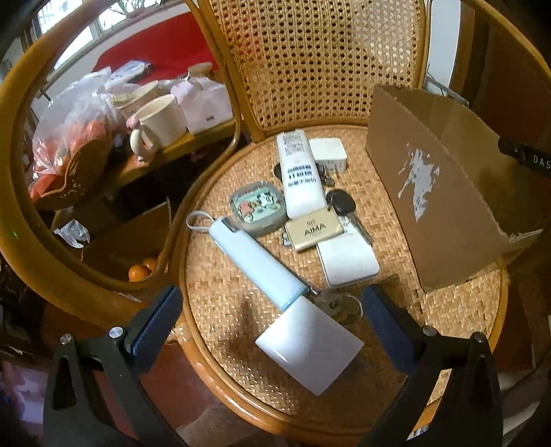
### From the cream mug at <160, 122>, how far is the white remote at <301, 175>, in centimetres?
Straight line: 30.0 cm.

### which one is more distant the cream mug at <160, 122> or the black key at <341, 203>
The cream mug is deeper.

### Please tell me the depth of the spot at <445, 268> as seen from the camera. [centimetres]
Maybe 12.6 cm.

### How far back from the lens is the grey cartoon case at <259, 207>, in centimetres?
Somewhere near 21.6 cm.

